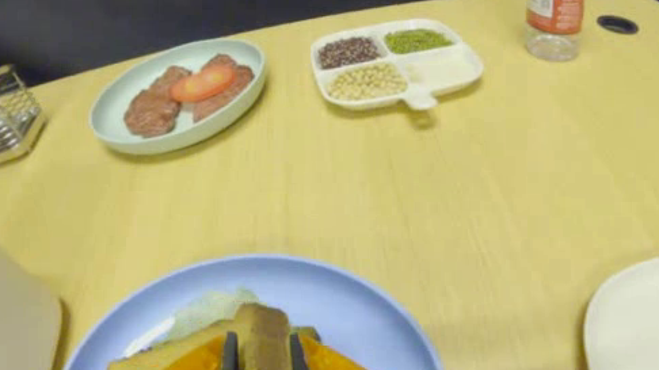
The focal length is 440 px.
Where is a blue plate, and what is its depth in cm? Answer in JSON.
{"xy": [324, 297], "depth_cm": 22.3}
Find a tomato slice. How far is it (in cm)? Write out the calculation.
Pixel: (209, 80)
Opposite edges: (172, 97), (233, 71)
Span in the image = sqrt((233 - 172)^2 + (97 - 71)^2) = 66 px
Actual span ≈ 7.1 cm
Distance from the camera = focal length * actual span / span in the image = 440 * 7.1 / 66 = 47.3 cm
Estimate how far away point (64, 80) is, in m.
0.62
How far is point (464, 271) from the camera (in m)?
0.24
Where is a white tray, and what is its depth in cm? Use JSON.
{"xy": [438, 69], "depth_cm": 39.8}
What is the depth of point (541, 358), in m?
0.18
